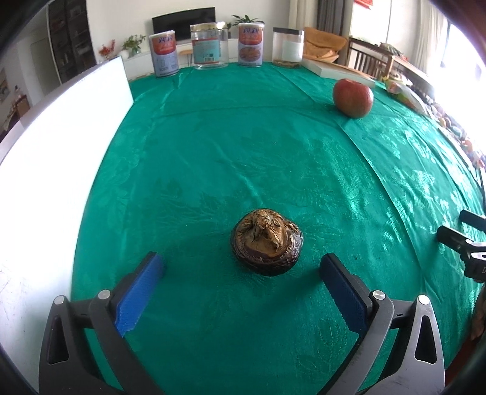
Where along the depth axis is the small brown fruit seen at (266, 242), counting from the camera (mm)? Just the number.

94

More than 80 millimetres wide: is that true of the small brown fruit seen at (266, 242)?

nope

